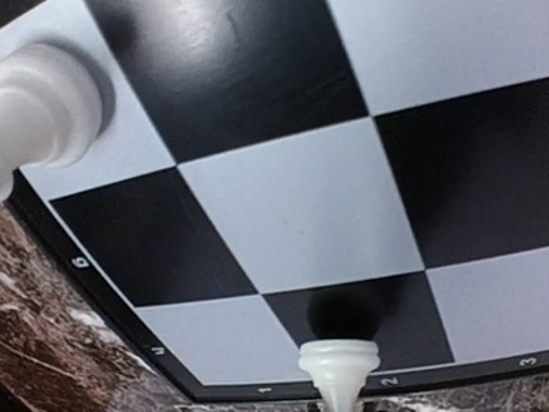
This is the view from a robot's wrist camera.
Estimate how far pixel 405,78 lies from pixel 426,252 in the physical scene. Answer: Roughly 32 mm in a straight line.
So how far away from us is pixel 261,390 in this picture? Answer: Around 124 mm.
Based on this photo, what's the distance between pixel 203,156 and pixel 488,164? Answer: approx 42 mm
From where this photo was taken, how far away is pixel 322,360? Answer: I'd estimate 91 mm.
